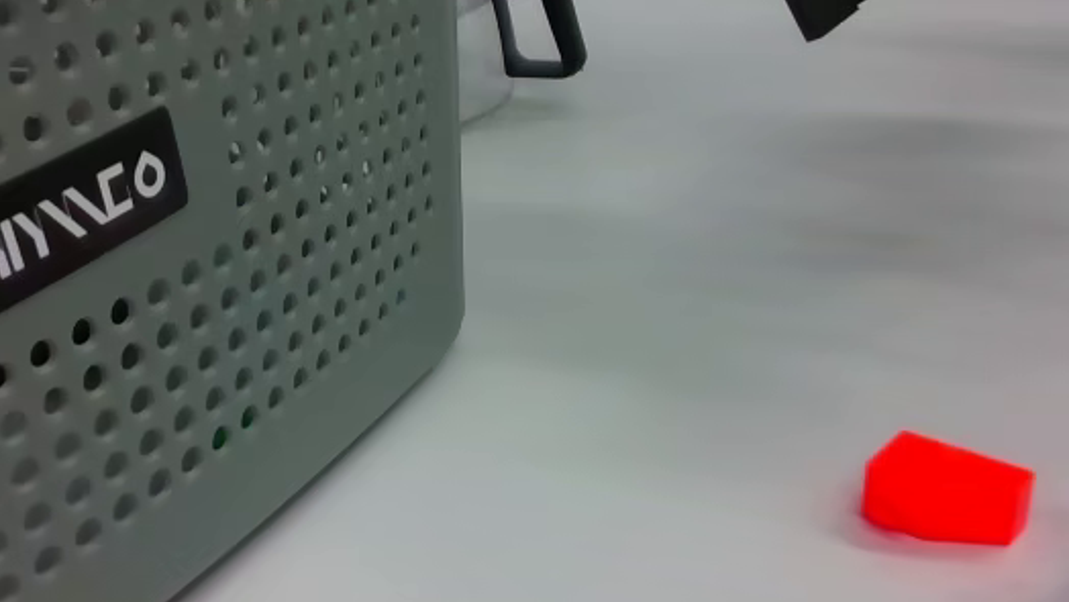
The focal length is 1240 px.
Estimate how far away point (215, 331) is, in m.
0.276
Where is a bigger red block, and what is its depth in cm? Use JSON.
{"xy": [935, 490], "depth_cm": 29.0}
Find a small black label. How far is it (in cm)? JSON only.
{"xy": [15, 239], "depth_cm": 22.5}
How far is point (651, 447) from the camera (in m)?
0.340
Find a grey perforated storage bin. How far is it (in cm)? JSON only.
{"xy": [115, 203], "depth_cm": 24.4}
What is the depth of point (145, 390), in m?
0.260
